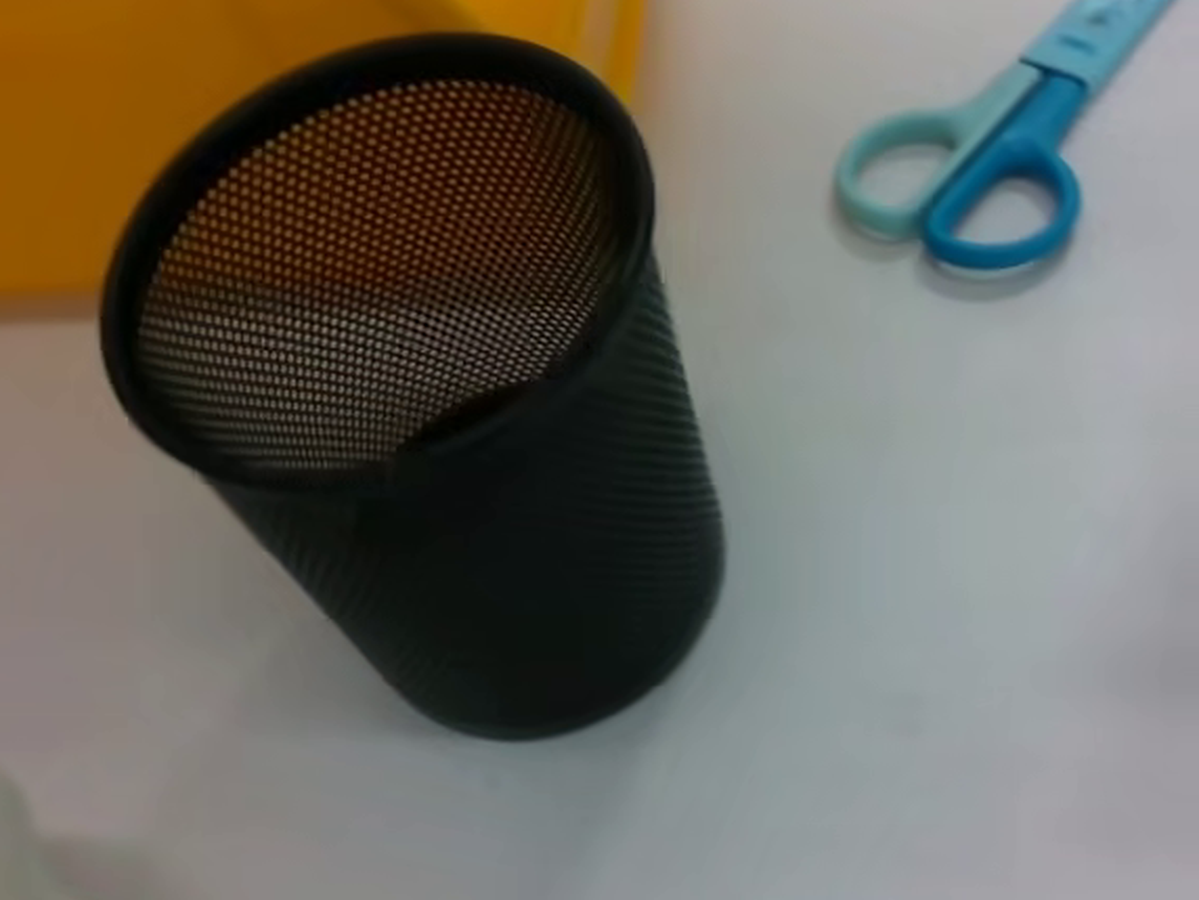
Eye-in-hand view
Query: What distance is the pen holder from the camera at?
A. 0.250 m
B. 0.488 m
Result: A
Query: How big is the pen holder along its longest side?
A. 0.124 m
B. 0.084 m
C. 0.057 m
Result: A
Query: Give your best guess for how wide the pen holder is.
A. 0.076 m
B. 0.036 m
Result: A
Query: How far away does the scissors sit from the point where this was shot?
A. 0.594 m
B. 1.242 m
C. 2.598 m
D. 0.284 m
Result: D
